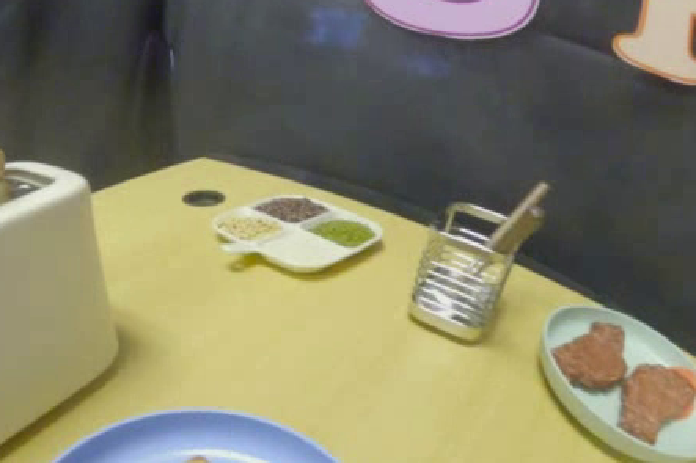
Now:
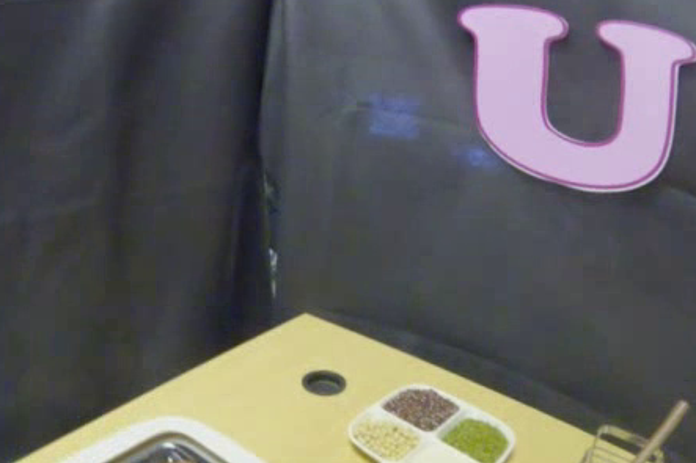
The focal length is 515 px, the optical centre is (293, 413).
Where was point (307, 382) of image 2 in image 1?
[187, 198]
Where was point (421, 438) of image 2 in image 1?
[284, 228]
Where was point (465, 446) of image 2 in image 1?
[328, 234]
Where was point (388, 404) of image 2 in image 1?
[259, 206]
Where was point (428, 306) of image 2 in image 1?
[315, 146]
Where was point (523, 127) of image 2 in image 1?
out of view
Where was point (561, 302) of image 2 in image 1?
[442, 132]
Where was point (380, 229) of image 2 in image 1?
[270, 81]
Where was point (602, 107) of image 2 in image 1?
out of view
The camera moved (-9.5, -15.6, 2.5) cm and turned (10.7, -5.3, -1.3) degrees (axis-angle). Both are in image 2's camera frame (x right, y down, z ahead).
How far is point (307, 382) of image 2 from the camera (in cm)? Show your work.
Match in image 1: (187, 198)
Lens distortion: too large to triangulate
Depth ≈ 66.1 cm
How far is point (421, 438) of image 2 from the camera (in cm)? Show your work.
Match in image 1: (284, 228)
Lens distortion: too large to triangulate
Depth ≈ 54.0 cm
